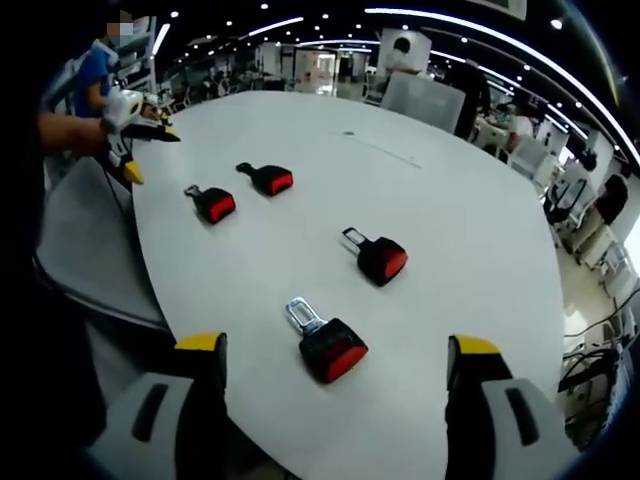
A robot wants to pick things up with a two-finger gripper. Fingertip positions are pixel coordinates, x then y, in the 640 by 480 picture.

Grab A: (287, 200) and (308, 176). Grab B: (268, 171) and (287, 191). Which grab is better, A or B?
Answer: B

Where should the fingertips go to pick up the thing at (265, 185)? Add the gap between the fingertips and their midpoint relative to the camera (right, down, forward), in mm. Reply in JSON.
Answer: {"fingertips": [[263, 195], [295, 181]], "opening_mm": 68, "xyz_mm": [-80, -97, 350]}

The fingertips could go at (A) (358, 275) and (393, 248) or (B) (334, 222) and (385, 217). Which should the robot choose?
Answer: A

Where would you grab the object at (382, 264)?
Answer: [[350, 252], [409, 264]]

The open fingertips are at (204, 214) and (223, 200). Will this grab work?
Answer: No

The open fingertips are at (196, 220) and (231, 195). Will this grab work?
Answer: Yes

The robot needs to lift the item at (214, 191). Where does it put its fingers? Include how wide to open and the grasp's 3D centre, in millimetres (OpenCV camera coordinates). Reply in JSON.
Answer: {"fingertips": [[193, 223], [235, 194]], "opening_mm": 89, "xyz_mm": [-182, -59, 307]}

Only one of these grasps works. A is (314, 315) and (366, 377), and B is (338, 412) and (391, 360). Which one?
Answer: A

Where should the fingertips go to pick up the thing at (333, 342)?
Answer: [[302, 374], [359, 328]]

